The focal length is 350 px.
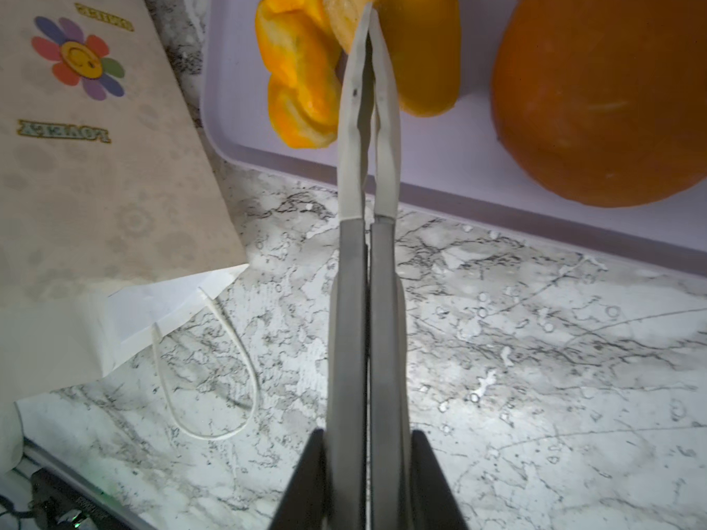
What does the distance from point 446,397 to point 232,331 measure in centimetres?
16.1

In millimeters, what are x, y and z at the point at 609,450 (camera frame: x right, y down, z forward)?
(129, 87, 172)

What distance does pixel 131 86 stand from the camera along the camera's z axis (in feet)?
0.688

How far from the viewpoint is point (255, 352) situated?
26.4cm

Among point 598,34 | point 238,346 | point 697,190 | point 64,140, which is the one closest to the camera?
point 598,34

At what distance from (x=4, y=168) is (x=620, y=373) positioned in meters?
0.284

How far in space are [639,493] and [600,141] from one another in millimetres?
165

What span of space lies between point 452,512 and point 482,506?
176 mm

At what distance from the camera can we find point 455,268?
0.191 metres

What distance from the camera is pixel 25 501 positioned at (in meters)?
0.450

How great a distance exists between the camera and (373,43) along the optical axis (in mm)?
108

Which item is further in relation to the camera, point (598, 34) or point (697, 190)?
point (697, 190)

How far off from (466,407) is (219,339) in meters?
0.186

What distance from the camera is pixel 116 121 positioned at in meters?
0.195

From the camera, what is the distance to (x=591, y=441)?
175 millimetres

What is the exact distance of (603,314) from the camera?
16.4cm

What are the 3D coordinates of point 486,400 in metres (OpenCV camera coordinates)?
(0.075, 0.071, 0.195)

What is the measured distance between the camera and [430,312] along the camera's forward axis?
201 mm

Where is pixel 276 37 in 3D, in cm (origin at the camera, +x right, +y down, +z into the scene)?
(-3.8, -10.7, 17.5)

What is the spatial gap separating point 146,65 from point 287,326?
0.180 meters

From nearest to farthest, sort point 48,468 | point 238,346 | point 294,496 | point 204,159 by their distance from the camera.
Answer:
point 294,496, point 204,159, point 238,346, point 48,468

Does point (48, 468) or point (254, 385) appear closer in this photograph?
point (254, 385)
